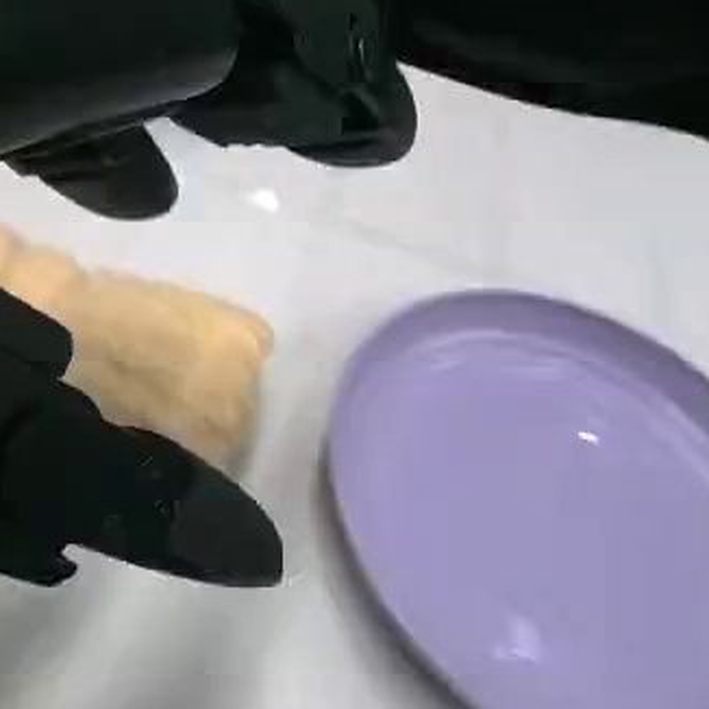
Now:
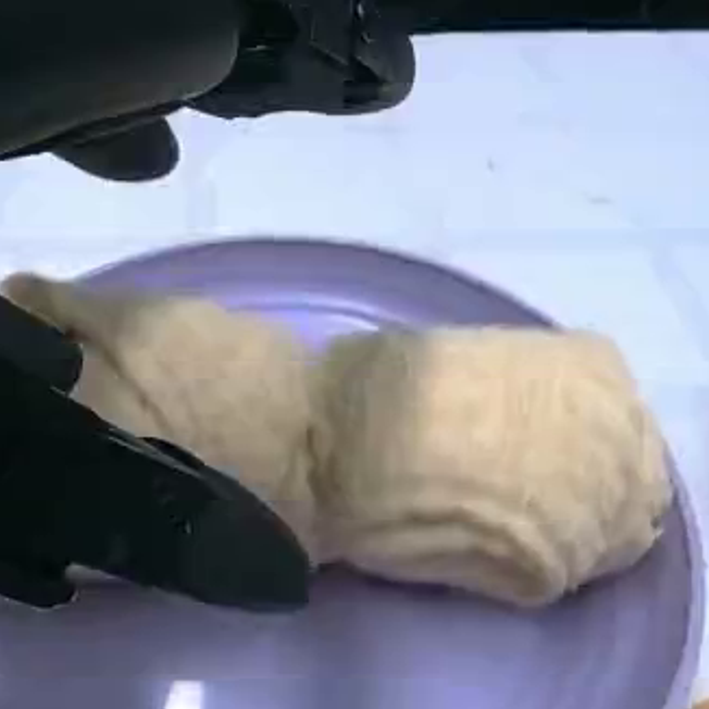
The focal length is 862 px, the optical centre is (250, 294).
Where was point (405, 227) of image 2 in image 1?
[655, 316]
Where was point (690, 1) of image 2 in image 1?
out of view
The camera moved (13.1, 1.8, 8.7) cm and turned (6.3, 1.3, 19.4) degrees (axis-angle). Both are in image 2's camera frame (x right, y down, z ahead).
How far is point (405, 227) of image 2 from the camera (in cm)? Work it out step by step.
In image 1: (655, 316)
Lens distortion: small
Without the rotation = (655, 316) rotated by (-6.3, -1.3, -19.4) degrees = (632, 277)
Shift in x = 632 − 405 = 227 px
Pixels from centre = 632 − 250 = 382 px
Depth = (focal length × move right − pixels from centre × move ahead) ÷ shift = (862 × 13.1 − 382 × 8.7) ÷ 227 = (11292.2 − 3323.4) ÷ 227 = 7968.8 ÷ 227 = 35.1 cm
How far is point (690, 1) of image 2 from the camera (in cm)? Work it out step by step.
In image 1: out of view, so can't triangulate
Estimated depth ≈ 72.9 cm
